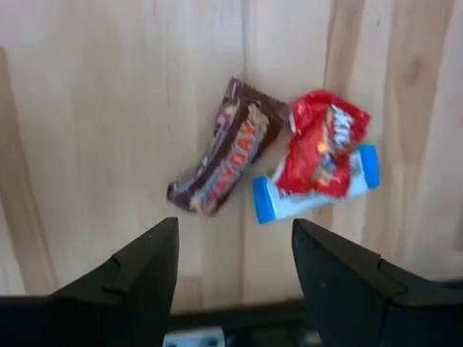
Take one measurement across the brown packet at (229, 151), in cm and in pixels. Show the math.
Real size ~ 8.6 cm
Endpoints: (195, 210), (263, 94)
Apparent size = sqrt((263 - 195)**2 + (210 - 94)**2) = 134 px
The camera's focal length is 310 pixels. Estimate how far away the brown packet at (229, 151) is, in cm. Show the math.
Distance = focal length * real size / apparent size = 310 * 8.6 / 134 = 19.9 cm
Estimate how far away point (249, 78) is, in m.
0.204
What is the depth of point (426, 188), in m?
0.249
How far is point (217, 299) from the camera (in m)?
0.255
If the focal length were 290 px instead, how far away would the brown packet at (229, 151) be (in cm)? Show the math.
Distance = focal length * real size / apparent size = 290 * 8.6 / 134 = 18.6 cm
